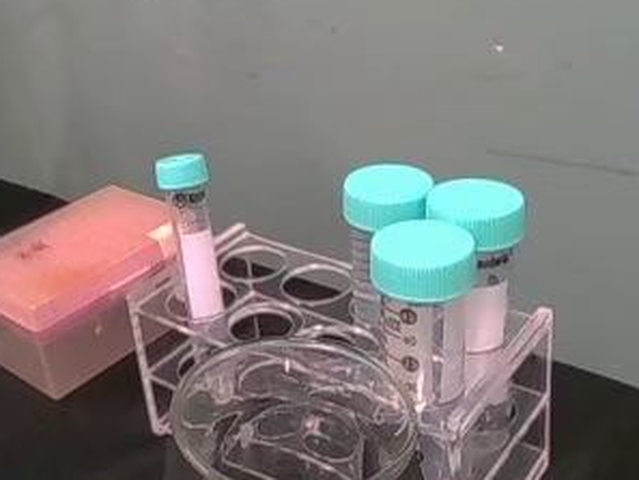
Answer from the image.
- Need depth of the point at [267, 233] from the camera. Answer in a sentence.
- The range from the camera to the point at [267, 233] is 92.5 cm.
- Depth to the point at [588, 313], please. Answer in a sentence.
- From the viewpoint of this photo, the point at [588, 313] is 73.5 cm away.
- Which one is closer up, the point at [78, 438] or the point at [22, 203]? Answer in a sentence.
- Comparing the point at [78, 438] with the point at [22, 203], the nearer to the camera is the point at [78, 438].
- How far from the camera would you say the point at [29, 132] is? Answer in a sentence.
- In this image, the depth of the point at [29, 132] is roughly 112.6 cm.
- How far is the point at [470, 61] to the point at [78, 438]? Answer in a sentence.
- The 3D distance between the point at [470, 61] and the point at [78, 438] comes to 44.3 cm.
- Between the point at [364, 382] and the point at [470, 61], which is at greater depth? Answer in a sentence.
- As for the point at [364, 382] and the point at [470, 61], the farther away is the point at [470, 61].
